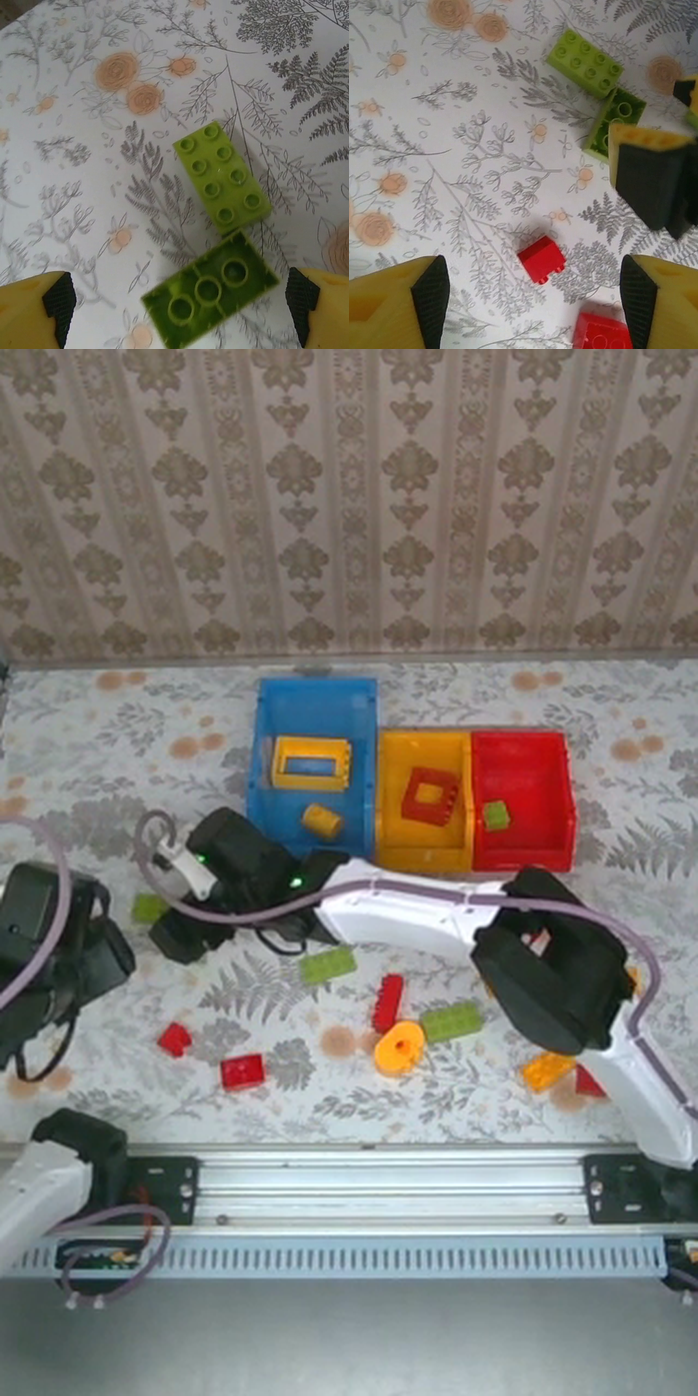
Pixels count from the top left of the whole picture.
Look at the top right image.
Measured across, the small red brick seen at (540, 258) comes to 31 mm.
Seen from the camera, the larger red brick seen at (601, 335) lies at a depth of 267 mm.
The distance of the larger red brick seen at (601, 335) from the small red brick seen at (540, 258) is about 85 mm.
